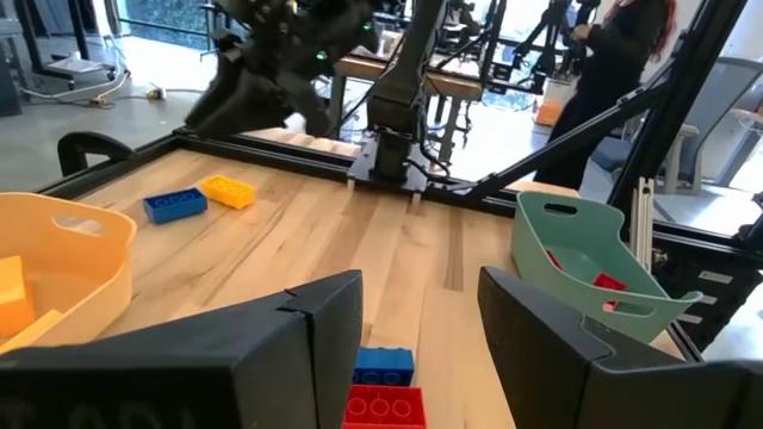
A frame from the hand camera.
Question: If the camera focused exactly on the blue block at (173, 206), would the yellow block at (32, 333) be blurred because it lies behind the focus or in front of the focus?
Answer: In front of the focus.

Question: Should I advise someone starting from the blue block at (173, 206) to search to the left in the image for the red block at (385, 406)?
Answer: No.

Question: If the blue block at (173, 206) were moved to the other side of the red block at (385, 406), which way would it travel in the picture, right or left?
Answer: Right.

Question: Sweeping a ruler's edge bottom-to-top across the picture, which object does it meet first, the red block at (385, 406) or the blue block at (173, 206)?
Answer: The red block.

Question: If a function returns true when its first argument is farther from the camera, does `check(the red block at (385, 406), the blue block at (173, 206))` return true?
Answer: No.

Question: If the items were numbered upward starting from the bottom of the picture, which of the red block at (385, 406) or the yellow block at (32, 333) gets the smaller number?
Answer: The red block.

